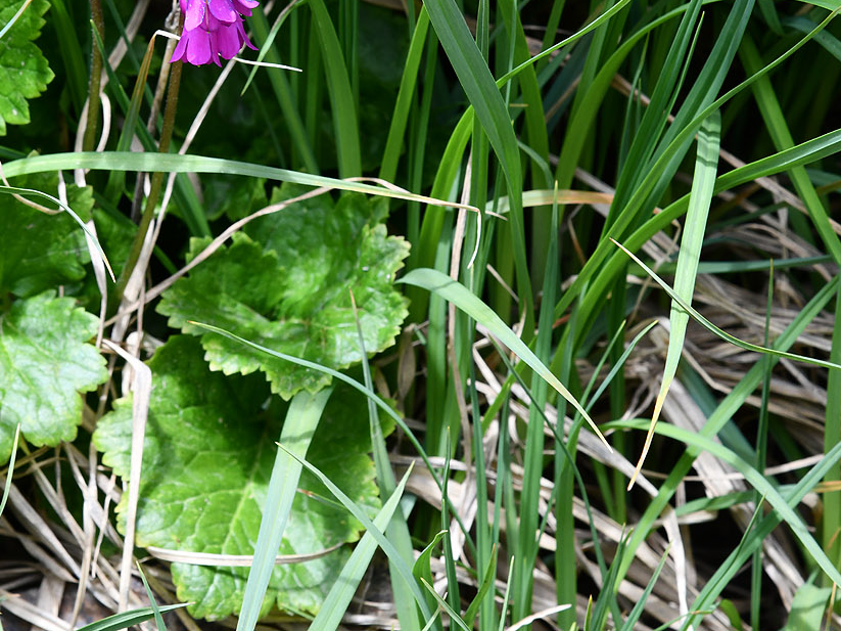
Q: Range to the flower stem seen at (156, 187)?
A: 27.2 centimeters.
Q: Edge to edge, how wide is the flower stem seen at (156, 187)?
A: 0.2 centimeters wide.
